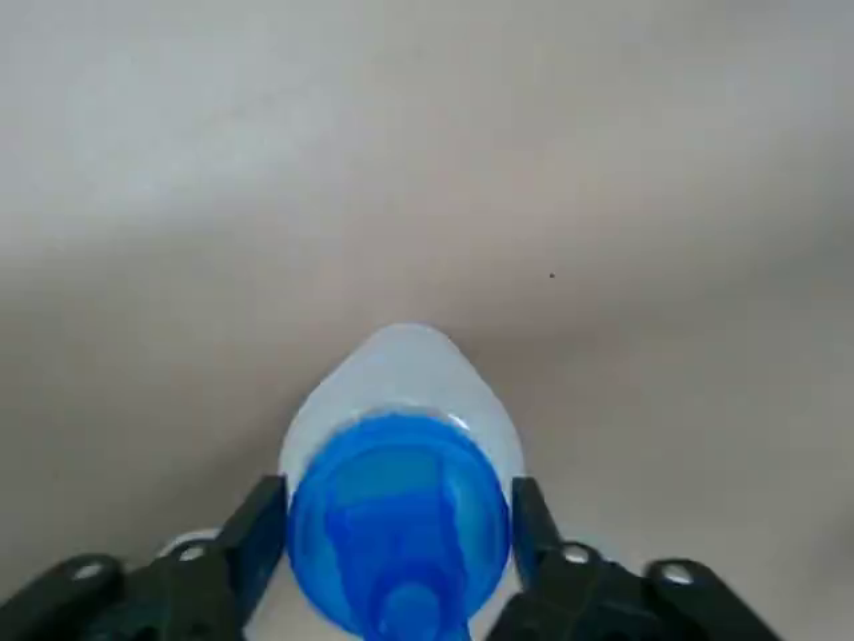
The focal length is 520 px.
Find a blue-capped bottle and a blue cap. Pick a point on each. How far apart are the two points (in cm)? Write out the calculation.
Blue-capped bottle: pixel (402, 457), depth ≈ 13.3 cm
Blue cap: pixel (398, 524), depth ≈ 12.4 cm
Offset in the image plane ≈ 1.4 cm
Depth offset = 13.3 - 12.4 = 0.9 cm
Straight-line distance = sqrt(offset in the image plane^2 + depth offset^2) = sqrt(1.4^2 + 0.9^2) = 1.7 cm
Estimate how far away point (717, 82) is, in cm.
35.7
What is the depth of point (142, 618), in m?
0.093
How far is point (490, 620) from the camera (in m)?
0.420
